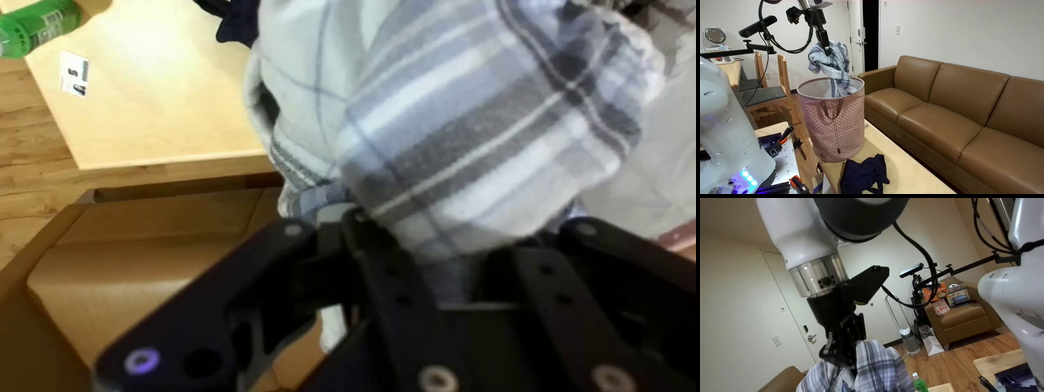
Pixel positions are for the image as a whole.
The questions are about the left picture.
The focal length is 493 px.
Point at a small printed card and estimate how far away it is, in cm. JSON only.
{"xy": [73, 73], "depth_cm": 93.7}
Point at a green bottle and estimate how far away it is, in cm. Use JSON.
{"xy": [36, 27], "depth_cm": 76.9}
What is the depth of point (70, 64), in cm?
93.0
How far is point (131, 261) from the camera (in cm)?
125.7
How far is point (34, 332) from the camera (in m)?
1.275
